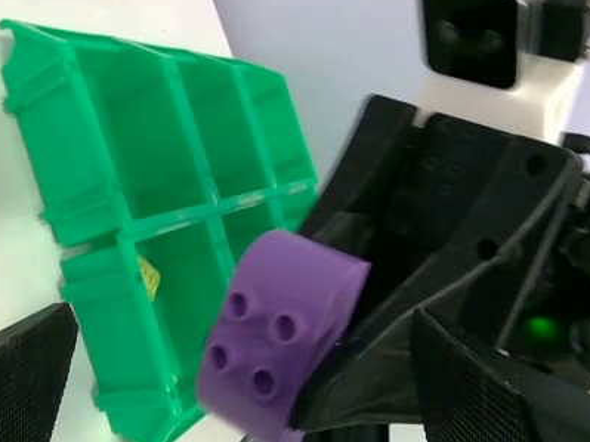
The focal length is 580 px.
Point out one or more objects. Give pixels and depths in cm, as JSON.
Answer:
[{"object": "studded lego", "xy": [280, 339], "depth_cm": 15.2}, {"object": "tray", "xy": [161, 182], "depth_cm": 50.6}]

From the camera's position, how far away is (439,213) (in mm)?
211

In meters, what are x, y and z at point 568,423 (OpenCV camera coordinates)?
(0.036, 0.027, 0.077)

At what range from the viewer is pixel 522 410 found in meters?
0.09

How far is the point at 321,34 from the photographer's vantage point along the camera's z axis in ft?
2.48

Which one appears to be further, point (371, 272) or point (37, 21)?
point (37, 21)

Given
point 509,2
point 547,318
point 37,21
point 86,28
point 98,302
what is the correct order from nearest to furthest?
1. point 509,2
2. point 547,318
3. point 98,302
4. point 37,21
5. point 86,28

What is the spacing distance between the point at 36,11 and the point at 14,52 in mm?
80

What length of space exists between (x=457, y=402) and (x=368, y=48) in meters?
0.68

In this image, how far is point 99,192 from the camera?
1.304ft

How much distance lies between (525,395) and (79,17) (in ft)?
1.76

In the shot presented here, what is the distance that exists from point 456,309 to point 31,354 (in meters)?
0.13

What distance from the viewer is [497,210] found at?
0.18m

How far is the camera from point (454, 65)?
22.4cm

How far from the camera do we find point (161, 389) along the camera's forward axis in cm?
40.5

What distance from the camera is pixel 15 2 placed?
0.46 metres

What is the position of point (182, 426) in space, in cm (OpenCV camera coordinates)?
(-9.3, 17.1, 46.9)

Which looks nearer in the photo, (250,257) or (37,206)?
(250,257)
